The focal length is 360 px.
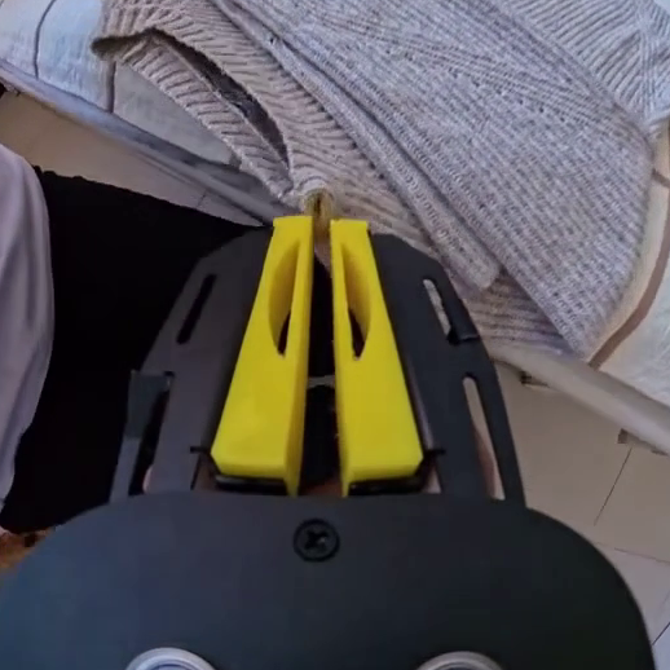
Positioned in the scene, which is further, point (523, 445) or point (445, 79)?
point (523, 445)

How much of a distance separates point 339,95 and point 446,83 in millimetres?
76

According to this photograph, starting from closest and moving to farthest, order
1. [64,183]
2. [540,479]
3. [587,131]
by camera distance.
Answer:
[587,131] < [64,183] < [540,479]

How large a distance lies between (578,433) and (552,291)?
803mm

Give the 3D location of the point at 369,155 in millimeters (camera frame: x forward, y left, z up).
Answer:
(221, -24, 119)

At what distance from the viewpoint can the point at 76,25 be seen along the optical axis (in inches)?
9.54

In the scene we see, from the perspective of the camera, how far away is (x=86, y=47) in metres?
0.252

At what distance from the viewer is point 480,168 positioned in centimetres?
20.5

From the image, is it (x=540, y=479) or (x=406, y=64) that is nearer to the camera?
(x=406, y=64)

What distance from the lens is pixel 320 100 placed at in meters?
0.214

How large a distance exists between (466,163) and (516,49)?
0.111 metres

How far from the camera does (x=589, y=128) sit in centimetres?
19.3

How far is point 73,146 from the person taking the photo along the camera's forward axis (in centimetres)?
89.2

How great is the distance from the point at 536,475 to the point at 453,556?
94.2cm

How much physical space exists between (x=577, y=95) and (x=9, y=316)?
0.466 meters

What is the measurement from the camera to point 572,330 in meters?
0.226

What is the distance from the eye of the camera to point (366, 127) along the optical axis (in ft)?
0.696

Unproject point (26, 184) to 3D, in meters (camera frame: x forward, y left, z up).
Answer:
(0.243, 0.293, 0.128)

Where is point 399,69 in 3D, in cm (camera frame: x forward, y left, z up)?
(20.1, -4.6, 18.0)

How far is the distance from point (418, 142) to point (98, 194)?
311 millimetres

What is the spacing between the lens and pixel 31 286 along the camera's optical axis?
236mm

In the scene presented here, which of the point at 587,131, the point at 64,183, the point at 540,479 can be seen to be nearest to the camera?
the point at 587,131

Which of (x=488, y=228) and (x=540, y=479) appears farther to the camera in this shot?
(x=540, y=479)
